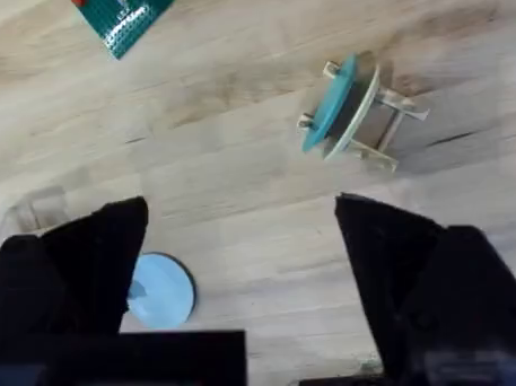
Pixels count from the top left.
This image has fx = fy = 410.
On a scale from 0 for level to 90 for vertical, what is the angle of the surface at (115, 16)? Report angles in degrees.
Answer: 1
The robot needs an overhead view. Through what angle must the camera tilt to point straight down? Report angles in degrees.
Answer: 18
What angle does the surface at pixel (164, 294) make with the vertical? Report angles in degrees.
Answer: 88
